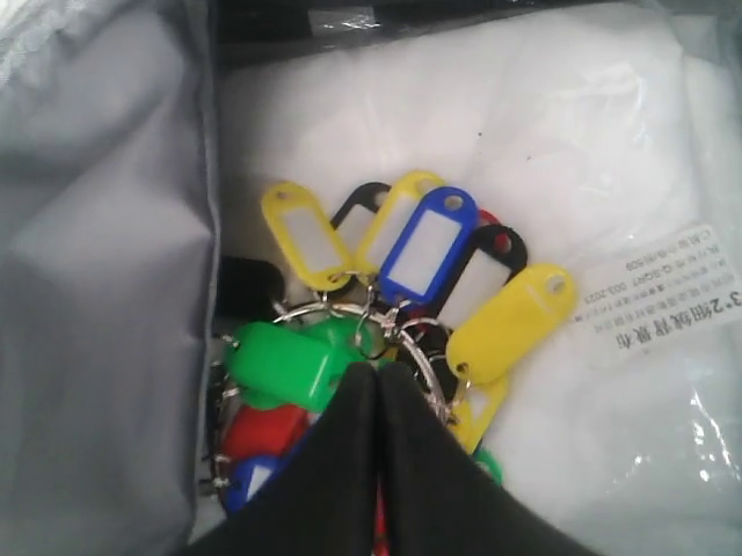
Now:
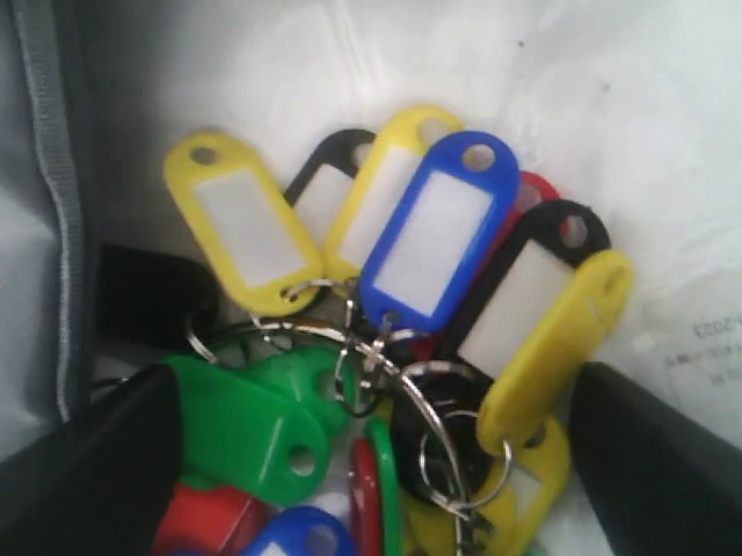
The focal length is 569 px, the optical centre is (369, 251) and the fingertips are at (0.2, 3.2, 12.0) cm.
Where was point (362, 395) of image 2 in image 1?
[375, 346]
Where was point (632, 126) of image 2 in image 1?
[543, 180]
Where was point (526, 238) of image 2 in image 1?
[476, 247]
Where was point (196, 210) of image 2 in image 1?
[280, 226]
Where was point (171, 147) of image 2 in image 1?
[259, 192]
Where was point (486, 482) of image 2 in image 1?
[455, 395]
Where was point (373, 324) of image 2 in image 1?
[387, 301]
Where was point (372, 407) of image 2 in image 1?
[382, 353]
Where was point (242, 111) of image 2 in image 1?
[305, 170]
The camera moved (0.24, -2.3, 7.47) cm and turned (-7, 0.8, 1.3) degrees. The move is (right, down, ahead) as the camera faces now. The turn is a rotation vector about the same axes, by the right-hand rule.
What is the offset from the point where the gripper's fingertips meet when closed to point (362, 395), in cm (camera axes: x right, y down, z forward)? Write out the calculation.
Match in image 1: (375, 346)
Lens distortion: small
Corrected for the turn = (375, 346) rotated by (7, -0.8, -1.3) degrees = (368, 276)
Disparity in y = 276 - 395 = -119 px
Pixels from centre = 276 - 251 = 25 px
Depth = (focal length * move down - pixels from centre * move ahead) / disparity = (569 * (-2.3) - 25 * 7.47) / (-119) = (-1308.7 - 186.75) / (-119) = -1495.45 / (-119) = 12.6 cm
Right of the camera = (x - centre x) * depth / focal length = (362 - 369) * 12.6 / 569 = -0.2 cm
Down from the camera = (y - centre y) * depth / focal length = (395 - 251) * 12.6 / 569 = 3.2 cm
From the fingertips = (right, down, depth) - fingertips = (-0.2, 3.2, 12.6) - (0.2, 3.2, 12.0) = (-0.4, 0.0, 0.6) cm
Is that point where the fingertips would close? maybe
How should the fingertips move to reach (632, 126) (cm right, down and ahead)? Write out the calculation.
Match in image 1: (543, 180)
Lens distortion: small
Corrected for the turn = (543, 180) rotated by (7, -0.8, -1.3) degrees = (536, 104)
Disparity in x = 536 - 632 = -96 px
Pixels from centre = 536 - 369 = 167 px
Depth = (focal length * move right - pixels from centre * move ahead) / disparity = (569 * 0.24 - 167 * 7.47) / (-96) = (136.56 - 1247.49) / (-96) = -1110.93 / (-96) = 11.6 cm
Right of the camera = (x - centre x) * depth / focal length = (632 - 369) * 11.6 / 569 = 5.4 cm
Down from the camera = (y - centre y) * depth / focal length = (126 - 251) * 11.6 / 569 = -2.5 cm
From the fingertips = (right, down, depth) - fingertips = (5.4, -2.5, 11.6) - (0.2, 3.2, 12.0) = (5.2, -5.7, -0.4) cm
Is that point where the fingertips would close? no
